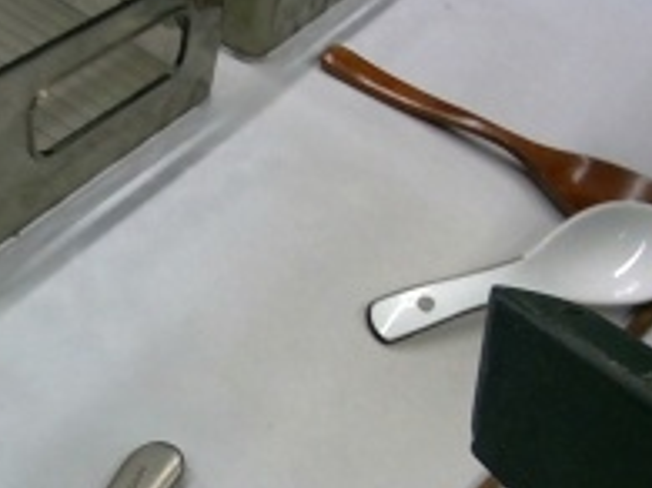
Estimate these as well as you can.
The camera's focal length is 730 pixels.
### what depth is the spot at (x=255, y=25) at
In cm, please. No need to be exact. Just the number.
35

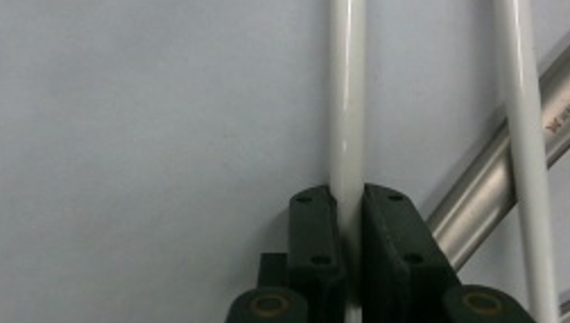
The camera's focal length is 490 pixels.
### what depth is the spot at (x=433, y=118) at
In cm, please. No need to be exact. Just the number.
11

